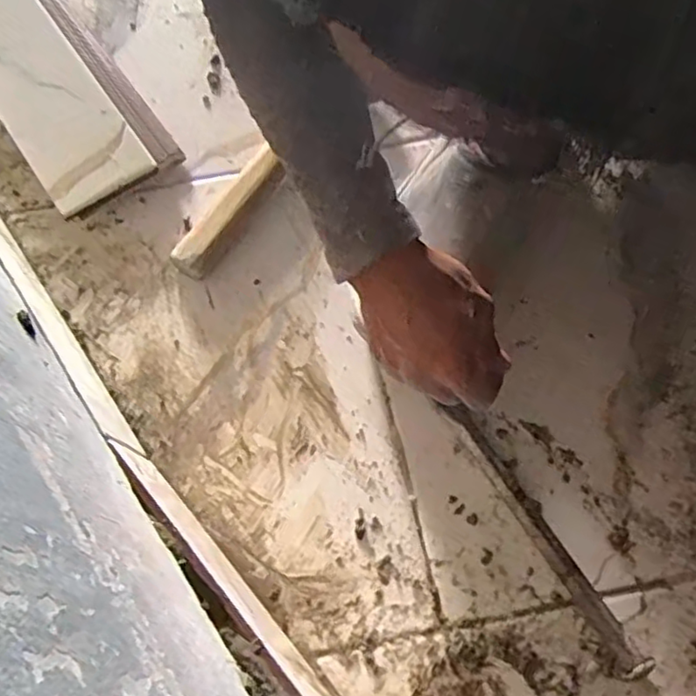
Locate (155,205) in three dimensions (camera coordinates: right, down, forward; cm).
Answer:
(-16.7, -12.4, 55.8)

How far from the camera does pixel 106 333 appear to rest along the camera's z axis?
0.520 m

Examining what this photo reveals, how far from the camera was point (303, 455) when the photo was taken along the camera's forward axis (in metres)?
0.495

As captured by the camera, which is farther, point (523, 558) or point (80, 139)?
point (80, 139)

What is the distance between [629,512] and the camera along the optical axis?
0.493 meters

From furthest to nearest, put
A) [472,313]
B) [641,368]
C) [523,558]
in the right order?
[641,368] > [523,558] > [472,313]

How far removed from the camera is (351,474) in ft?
1.617

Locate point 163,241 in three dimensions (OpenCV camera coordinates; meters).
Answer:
(-0.158, -0.091, 0.549)

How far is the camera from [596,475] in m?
0.502

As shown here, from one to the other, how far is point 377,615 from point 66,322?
32.7 centimetres

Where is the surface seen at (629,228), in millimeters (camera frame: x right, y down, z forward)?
(233, -99, 566)

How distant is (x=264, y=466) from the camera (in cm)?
49.1

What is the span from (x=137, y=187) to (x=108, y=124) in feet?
0.209

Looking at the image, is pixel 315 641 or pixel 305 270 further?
pixel 305 270

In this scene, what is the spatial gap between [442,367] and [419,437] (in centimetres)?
10.6

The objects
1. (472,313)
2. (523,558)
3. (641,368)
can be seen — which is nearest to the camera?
(472,313)

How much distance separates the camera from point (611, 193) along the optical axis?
58.1 cm

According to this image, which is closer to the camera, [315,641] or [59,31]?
[315,641]

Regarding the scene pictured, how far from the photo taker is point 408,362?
16.78 inches

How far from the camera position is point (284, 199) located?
0.561m

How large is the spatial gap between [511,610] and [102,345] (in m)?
0.365

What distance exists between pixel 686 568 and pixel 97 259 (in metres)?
0.509

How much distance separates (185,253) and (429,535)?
0.288 metres
